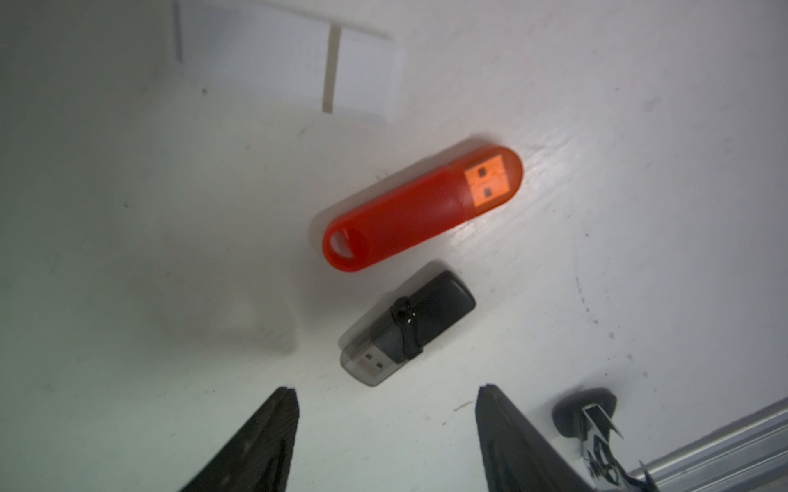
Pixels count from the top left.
- the red drive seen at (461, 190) in-plane gripper correction (meters; count left and up as positive): (-0.02, +0.06)
